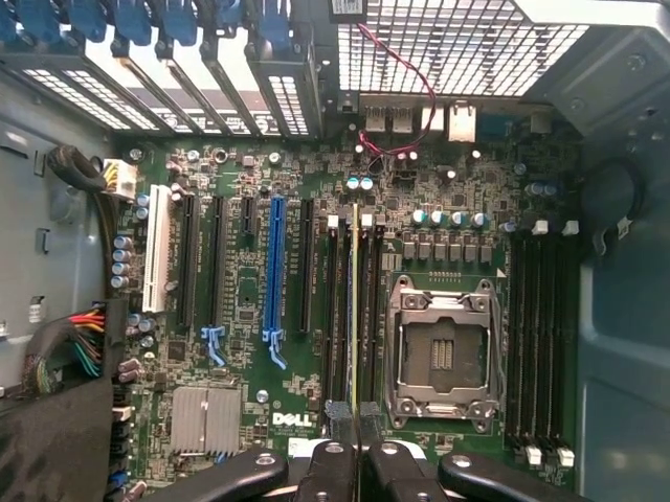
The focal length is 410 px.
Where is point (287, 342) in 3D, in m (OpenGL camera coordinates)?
(-0.032, -0.060, -0.286)

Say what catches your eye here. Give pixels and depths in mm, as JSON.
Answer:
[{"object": "CPU socket", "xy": [440, 350], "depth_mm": 280}]

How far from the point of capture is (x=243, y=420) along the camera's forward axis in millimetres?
283

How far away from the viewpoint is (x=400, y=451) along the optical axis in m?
0.098

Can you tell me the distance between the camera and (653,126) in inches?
8.29

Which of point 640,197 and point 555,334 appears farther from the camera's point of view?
point 555,334

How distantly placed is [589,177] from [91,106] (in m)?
0.320

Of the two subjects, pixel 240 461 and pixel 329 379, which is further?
pixel 329 379

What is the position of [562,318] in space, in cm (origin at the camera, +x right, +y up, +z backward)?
(15.6, -4.3, -28.0)

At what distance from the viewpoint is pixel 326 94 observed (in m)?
0.261

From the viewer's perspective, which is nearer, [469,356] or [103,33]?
[103,33]

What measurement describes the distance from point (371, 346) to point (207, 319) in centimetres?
11.3

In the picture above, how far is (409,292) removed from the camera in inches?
11.12

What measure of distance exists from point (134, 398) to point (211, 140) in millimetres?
191

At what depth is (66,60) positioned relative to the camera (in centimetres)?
19.1

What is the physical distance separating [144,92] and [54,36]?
0.048 m

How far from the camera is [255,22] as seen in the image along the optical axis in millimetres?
179

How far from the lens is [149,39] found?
0.181 m
